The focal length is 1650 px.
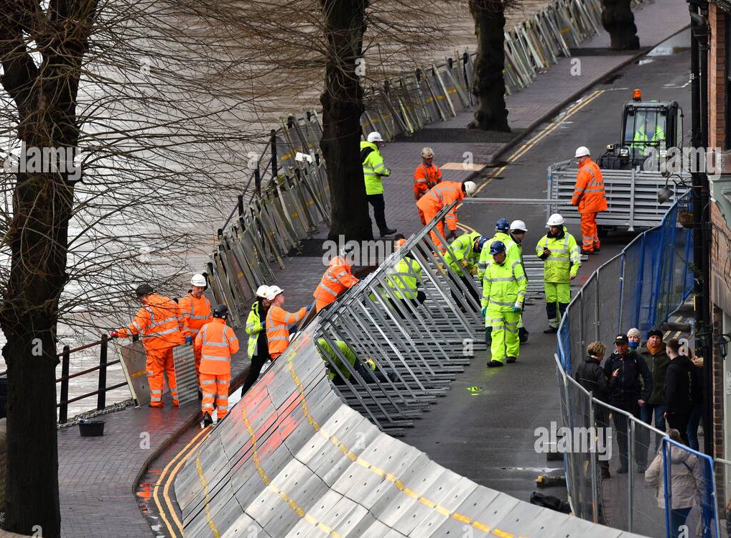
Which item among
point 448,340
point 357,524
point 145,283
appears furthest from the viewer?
point 448,340

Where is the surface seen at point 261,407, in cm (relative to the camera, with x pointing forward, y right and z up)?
(2107, -133, -177)

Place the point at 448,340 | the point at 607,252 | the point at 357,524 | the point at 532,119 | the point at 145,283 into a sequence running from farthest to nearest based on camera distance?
the point at 532,119
the point at 607,252
the point at 448,340
the point at 145,283
the point at 357,524

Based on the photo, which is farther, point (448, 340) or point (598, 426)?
point (448, 340)

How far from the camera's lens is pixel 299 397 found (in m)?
19.8

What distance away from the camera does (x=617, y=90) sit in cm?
4777

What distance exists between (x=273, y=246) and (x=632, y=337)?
12633 mm

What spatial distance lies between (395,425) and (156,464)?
146 inches

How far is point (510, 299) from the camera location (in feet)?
78.2

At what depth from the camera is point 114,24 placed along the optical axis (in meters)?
19.0

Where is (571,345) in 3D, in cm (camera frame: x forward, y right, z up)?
(2187, 274, -101)

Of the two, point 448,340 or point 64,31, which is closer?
point 64,31

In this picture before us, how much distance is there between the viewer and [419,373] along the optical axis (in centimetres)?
2436

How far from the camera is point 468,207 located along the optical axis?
35617 millimetres

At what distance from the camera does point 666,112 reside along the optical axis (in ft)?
114

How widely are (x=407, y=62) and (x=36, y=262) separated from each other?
27.6 m

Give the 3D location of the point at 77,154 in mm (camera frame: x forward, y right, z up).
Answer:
(18773, -3274, 1308)

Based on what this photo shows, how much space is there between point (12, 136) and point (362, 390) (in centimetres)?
628

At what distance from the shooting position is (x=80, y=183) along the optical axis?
18989 mm

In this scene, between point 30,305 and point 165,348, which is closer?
point 30,305

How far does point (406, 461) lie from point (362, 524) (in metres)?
0.77

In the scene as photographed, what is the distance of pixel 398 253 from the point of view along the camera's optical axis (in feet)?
83.1

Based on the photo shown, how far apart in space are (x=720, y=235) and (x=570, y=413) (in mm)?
6322
